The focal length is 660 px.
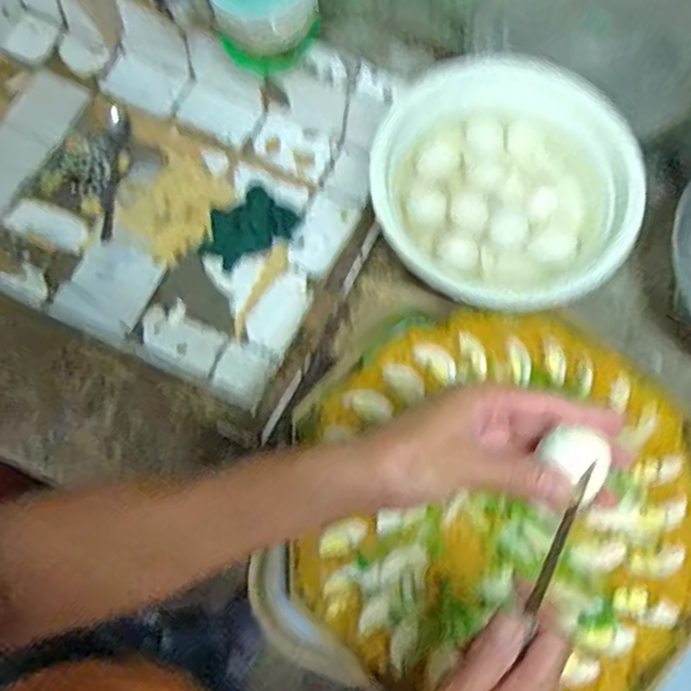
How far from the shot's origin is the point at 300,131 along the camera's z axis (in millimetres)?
846

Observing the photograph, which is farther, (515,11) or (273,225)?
(273,225)

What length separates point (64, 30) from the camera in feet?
2.923

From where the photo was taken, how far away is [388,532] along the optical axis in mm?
553

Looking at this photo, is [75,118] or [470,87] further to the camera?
[75,118]

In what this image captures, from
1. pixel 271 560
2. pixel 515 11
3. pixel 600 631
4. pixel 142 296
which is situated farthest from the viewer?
pixel 142 296

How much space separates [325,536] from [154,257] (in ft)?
1.367

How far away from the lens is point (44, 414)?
2.091 feet

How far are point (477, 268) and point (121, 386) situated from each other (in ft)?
1.193

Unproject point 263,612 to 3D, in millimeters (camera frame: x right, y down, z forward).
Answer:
(-74, 239, 589)

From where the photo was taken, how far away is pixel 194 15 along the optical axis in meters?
0.704

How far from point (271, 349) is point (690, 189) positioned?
0.458 meters

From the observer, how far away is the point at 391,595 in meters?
0.538

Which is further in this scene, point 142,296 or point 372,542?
point 142,296

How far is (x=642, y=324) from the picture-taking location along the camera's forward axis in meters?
0.675

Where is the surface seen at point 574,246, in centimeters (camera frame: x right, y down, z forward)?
(23.3, -10.1, 66.7)

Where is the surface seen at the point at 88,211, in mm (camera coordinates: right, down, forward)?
(-319, -167, 816)

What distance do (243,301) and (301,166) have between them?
0.199m

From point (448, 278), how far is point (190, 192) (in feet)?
1.212

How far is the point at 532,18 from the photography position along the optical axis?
2.156 ft

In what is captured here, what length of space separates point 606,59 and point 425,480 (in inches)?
20.21

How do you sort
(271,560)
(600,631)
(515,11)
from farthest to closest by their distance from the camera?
(515,11)
(271,560)
(600,631)

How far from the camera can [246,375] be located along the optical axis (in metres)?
0.757
